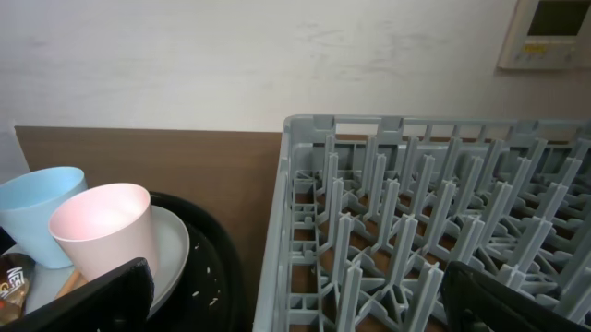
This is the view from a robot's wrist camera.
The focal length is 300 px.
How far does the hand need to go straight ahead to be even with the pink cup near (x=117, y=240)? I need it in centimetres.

11.3 centimetres more.

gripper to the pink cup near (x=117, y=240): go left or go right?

My answer: left.

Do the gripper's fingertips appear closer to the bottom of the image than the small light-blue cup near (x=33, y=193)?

Yes.

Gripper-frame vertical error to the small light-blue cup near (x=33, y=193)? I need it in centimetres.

The gripper should go 8.0 centimetres down.

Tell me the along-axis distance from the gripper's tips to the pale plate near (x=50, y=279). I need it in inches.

About 5.6 inches, forward only.

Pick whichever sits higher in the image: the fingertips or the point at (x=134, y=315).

The fingertips are higher in the image.

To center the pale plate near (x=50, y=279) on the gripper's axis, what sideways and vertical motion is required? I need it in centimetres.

Move 23.5 centimetres to the left and 14.9 centimetres down.

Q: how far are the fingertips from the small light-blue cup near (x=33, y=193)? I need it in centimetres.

I estimate 33.6 centimetres.

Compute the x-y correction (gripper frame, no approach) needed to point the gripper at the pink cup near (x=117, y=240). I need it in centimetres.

The alignment correction needed for the pink cup near (x=117, y=240) in the end effector's frame is 13.7 centimetres to the left and 7.8 centimetres down.

